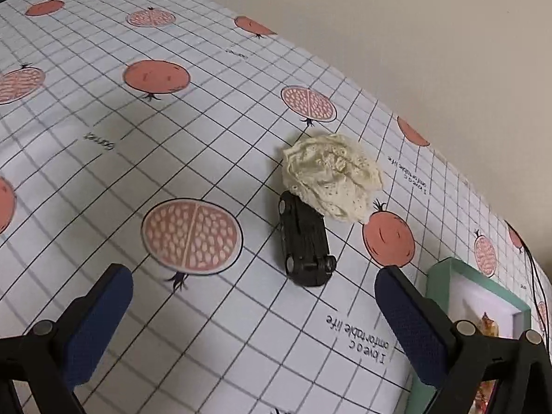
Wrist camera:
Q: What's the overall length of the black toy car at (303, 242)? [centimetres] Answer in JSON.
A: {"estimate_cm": 6.1}
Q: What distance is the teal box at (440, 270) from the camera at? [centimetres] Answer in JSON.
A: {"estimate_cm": 22.4}
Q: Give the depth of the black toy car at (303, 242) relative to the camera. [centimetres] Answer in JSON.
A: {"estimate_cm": 19.4}
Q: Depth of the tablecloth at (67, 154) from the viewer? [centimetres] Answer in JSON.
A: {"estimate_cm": 19.9}
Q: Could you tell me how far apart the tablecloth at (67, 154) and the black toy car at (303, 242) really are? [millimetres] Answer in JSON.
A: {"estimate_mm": 198}
